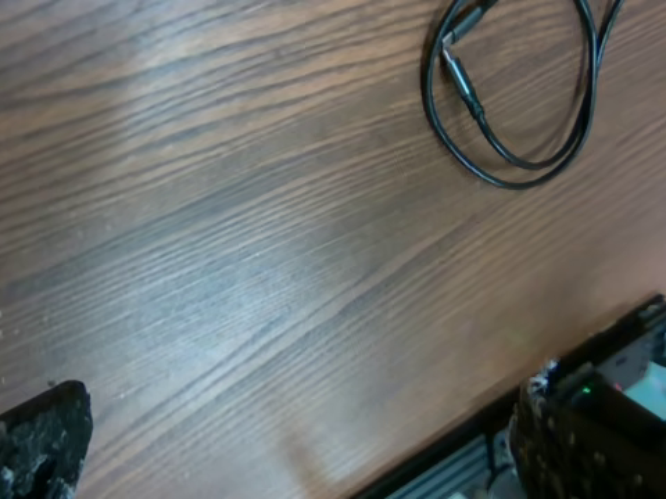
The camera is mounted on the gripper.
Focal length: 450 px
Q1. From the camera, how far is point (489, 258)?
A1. 34.4 cm

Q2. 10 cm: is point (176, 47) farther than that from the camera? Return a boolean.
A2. True

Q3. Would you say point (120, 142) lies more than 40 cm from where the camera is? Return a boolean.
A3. False

